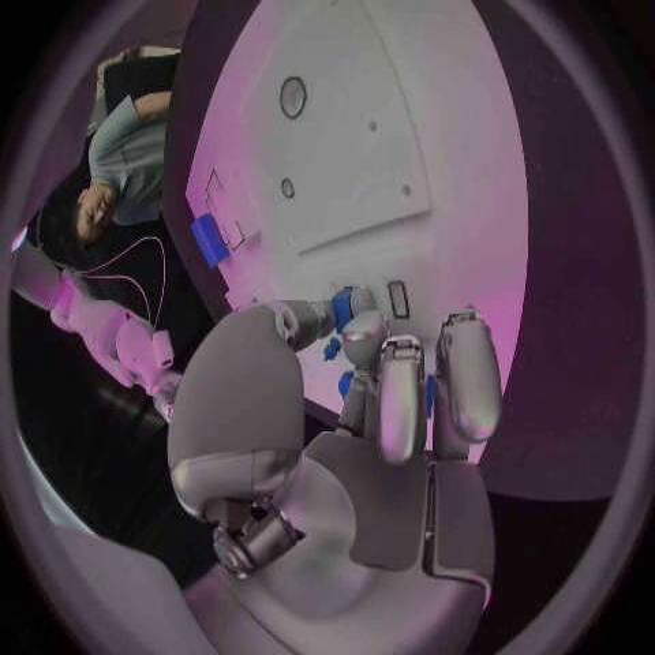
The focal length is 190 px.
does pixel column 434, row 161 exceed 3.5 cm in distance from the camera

yes

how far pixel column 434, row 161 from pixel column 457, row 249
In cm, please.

Around 3.7 cm, point to point.

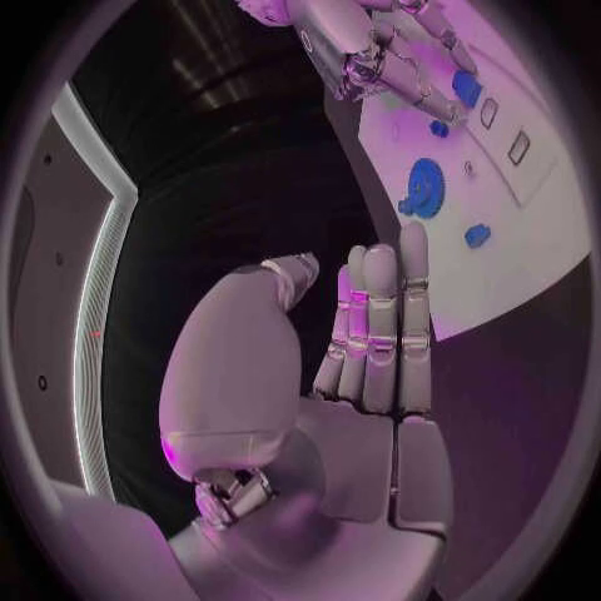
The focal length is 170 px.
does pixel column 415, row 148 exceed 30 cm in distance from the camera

no

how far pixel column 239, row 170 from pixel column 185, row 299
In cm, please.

Around 64.4 cm, point to point.

